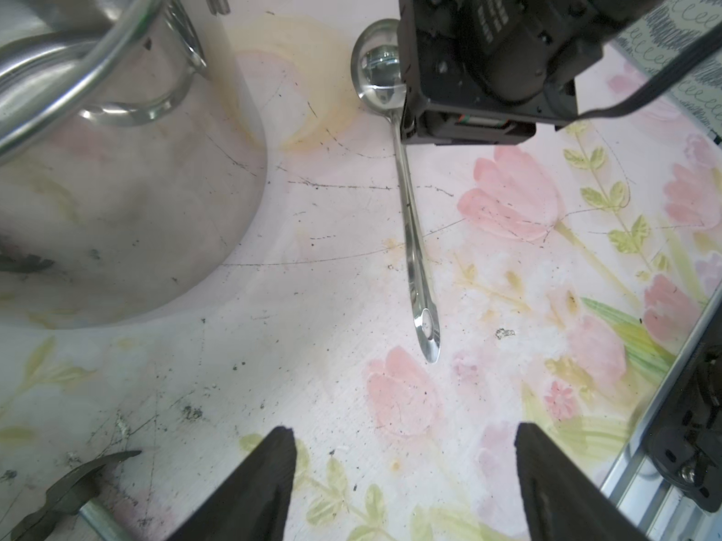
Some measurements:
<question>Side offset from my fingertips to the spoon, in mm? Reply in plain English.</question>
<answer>Just about 27 millimetres left.</answer>
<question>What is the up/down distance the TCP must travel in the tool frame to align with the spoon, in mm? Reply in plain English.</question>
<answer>A correction of 114 millimetres up.</answer>
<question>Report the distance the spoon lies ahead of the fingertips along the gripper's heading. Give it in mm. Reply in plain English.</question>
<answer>About 276 millimetres, forward only.</answer>
